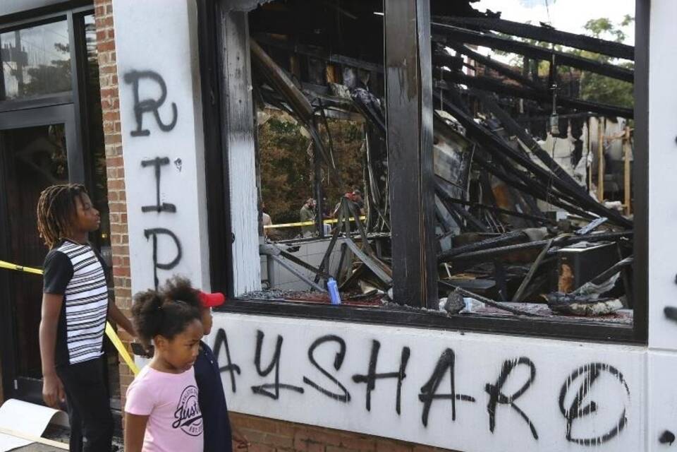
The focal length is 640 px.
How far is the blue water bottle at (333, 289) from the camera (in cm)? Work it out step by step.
Opposite edges: (329, 277), (336, 304)
Actual size: about 15.4 cm
Apparent size = sqrt((336 - 329)^2 + (304 - 277)^2) = 28 px
Distance from the camera = focal length * actual size / apparent size = 640 * 15.4 / 28 = 352.0 cm
